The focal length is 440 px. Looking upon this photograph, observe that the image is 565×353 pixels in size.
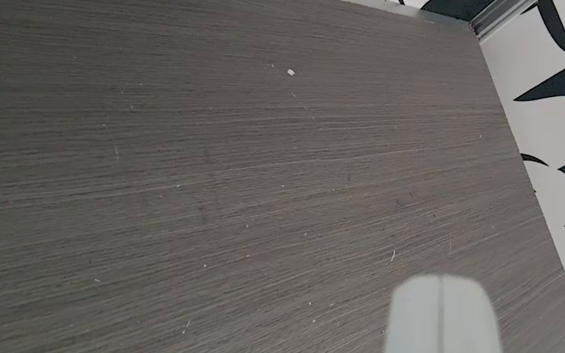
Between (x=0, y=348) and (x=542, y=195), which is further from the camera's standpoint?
(x=542, y=195)

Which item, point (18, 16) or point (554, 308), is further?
point (554, 308)

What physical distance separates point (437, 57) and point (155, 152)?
1.380 ft

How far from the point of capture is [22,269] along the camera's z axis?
0.33 m

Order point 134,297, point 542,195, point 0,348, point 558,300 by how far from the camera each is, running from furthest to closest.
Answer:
1. point 542,195
2. point 558,300
3. point 134,297
4. point 0,348

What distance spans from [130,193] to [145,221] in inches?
0.87

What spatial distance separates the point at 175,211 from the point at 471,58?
0.52 meters

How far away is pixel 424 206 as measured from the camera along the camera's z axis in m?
0.50

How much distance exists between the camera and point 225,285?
0.38 meters

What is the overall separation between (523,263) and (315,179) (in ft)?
1.09

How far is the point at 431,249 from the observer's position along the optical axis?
48.4 centimetres

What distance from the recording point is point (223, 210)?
0.40 m

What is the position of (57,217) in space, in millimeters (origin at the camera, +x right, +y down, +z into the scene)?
(-136, 24, 351)

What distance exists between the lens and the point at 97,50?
40.3 cm

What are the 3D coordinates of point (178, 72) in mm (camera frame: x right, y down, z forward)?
(-82, -86, 426)

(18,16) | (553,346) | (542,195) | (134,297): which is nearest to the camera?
(134,297)

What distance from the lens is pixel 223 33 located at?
461mm

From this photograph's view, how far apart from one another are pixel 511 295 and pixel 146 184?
17.11 inches

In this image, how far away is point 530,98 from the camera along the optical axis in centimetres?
67.3

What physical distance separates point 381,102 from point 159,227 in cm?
28.4

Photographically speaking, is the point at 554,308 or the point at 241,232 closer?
the point at 241,232

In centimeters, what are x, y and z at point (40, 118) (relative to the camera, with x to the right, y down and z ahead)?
(-15.4, -3.8, 36.9)

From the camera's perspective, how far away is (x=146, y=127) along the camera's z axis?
0.40 metres
